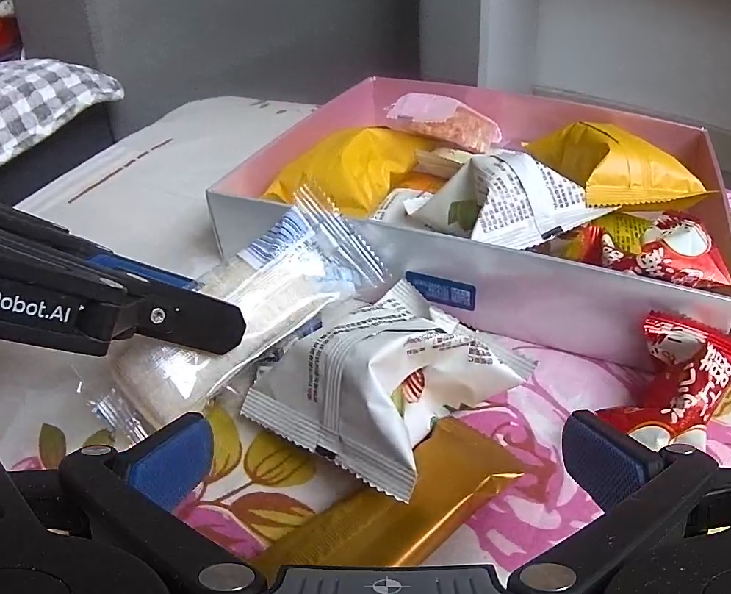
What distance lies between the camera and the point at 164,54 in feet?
1.843

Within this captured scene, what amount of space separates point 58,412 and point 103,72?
43.0cm

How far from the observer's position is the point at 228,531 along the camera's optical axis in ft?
0.564

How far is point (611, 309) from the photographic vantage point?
20.2 centimetres

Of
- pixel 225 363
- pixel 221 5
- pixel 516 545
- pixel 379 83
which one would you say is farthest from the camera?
pixel 221 5

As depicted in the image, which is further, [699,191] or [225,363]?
[699,191]

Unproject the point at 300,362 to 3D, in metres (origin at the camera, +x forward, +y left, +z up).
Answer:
(0.181, 0.022, -0.022)

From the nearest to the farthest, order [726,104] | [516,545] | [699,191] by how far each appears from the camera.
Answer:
1. [516,545]
2. [699,191]
3. [726,104]

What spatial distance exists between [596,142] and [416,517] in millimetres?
210

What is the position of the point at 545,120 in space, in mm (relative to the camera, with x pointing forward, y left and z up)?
(351, -124, 122)

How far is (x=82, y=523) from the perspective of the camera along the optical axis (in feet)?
0.254

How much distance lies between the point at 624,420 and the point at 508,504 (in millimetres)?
50

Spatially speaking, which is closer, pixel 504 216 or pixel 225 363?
pixel 225 363

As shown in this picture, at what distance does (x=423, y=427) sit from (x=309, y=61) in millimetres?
756

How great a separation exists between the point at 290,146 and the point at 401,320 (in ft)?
0.579

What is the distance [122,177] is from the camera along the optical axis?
386 millimetres

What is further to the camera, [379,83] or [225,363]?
[379,83]

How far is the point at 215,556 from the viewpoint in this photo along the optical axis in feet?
0.204

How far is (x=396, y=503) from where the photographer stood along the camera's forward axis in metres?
0.163

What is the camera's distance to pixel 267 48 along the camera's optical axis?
0.710 meters

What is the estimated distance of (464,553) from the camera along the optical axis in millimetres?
159

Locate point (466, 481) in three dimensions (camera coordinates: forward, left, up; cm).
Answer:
(16.6, -3.2, -5.9)

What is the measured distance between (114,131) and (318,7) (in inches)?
16.00
